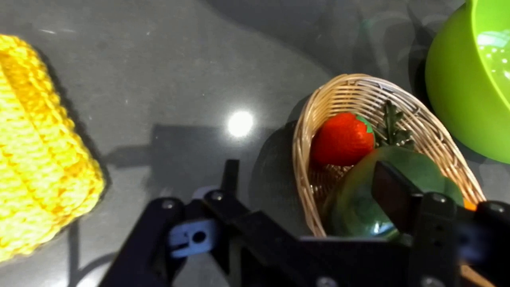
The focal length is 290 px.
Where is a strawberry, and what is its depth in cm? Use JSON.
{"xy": [342, 144], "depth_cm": 22.9}
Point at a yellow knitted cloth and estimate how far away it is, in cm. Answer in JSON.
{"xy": [52, 182], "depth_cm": 17.4}
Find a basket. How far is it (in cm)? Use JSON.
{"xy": [356, 93], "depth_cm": 25.0}
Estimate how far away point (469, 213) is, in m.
0.12
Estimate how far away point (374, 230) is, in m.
0.17
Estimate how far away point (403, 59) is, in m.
0.35
